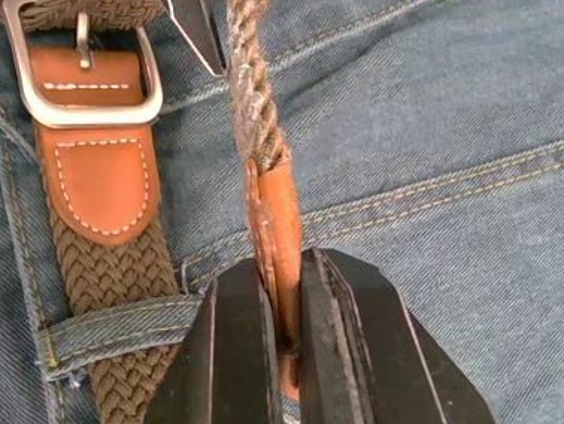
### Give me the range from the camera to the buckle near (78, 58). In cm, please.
The camera is 15.9 centimeters from the buckle near (78, 58).

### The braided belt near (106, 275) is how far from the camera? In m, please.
Close to 0.157 meters.

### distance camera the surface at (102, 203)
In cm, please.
15.9 centimeters.

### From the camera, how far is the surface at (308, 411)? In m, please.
Maybe 0.073 meters.

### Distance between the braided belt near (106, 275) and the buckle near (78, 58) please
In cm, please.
It comes to 6.0 centimeters.

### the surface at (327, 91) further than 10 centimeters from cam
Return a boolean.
True

